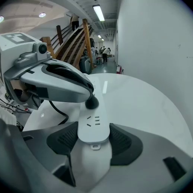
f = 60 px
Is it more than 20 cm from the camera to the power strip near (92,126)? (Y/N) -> N
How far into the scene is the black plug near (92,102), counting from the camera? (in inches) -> approximately 4.2 in
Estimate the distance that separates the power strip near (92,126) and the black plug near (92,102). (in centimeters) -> approximately 4.3 cm
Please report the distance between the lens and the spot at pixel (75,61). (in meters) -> approximately 1.486 m
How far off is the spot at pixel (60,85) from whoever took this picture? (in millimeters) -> approximately 61 mm
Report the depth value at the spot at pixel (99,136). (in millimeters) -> approximately 73 mm
